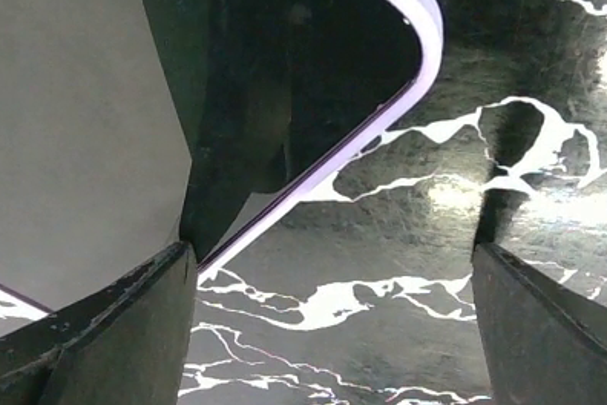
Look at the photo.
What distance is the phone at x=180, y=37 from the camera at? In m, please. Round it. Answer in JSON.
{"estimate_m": 0.11}

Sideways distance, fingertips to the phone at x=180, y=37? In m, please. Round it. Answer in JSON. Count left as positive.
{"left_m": 0.03}

